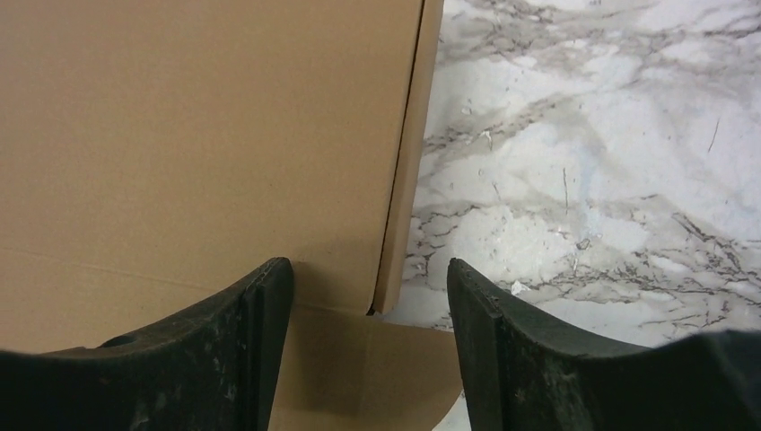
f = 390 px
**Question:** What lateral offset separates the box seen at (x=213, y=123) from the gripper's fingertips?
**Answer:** Left: 69 millimetres

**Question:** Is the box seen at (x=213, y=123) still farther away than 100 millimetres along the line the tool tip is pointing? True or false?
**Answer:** False

